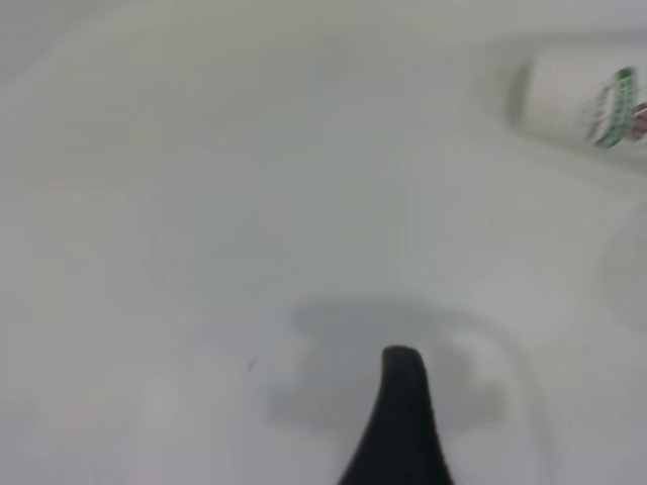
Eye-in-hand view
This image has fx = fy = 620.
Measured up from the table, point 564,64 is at 2.0 inches.
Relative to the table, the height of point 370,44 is 0.0 inches.
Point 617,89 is 2.5 inches above the table.
